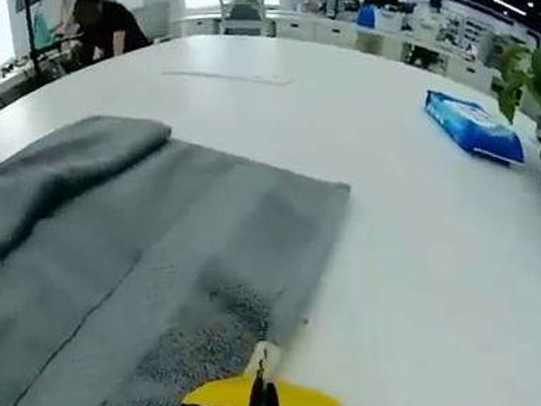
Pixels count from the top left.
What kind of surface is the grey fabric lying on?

A white tabletop

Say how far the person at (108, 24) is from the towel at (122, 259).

2.043 m

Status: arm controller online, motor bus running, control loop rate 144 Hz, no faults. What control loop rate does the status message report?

144 Hz

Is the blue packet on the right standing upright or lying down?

The blue packet is lying down.

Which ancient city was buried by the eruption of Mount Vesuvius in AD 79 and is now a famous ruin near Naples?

Pompeii

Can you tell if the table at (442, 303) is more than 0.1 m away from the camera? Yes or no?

Yes

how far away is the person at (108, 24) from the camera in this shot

1.466 m

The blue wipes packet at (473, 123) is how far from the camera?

0.313 m

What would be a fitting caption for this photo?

Gripper reaching for grey cloth

